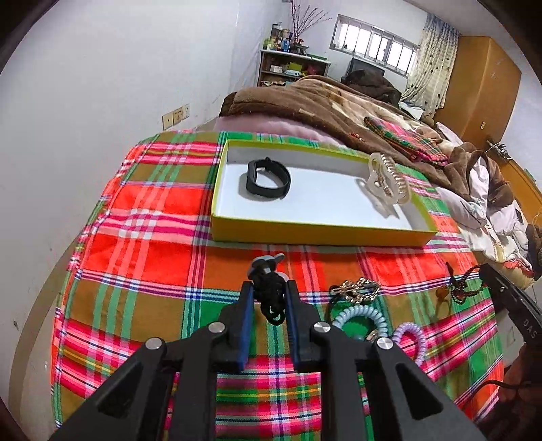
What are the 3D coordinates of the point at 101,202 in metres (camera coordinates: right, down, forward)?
(-0.214, -0.040, 0.202)

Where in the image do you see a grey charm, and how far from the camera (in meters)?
(265, 271), 0.125 meters

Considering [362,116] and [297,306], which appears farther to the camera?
[362,116]

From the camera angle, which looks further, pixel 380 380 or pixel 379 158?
pixel 379 158

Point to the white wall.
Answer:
(101, 84)

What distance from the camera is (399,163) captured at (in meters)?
0.471

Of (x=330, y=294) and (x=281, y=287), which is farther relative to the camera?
(x=330, y=294)

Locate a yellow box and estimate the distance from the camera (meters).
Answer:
(319, 232), 0.188 meters

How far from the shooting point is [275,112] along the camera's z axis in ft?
1.457

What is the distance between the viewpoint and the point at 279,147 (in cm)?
27.6

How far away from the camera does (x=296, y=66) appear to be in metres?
1.752

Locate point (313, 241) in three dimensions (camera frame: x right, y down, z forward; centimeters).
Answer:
(4.5, 0.7, 19.9)

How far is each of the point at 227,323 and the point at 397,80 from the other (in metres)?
2.910

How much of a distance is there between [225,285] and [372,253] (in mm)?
158

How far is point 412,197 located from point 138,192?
38.3 centimetres

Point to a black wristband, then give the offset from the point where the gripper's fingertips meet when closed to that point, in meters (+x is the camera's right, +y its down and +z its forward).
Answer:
(267, 179), offset (0.000, -0.104, 0.132)

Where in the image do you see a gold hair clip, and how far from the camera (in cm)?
[353, 287], 17.4 cm

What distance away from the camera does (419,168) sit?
19.19 inches

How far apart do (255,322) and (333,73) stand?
2753mm

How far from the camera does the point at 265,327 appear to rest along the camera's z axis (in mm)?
149

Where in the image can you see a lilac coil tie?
(412, 338)

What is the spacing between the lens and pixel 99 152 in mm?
607

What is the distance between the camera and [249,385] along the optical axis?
119 millimetres
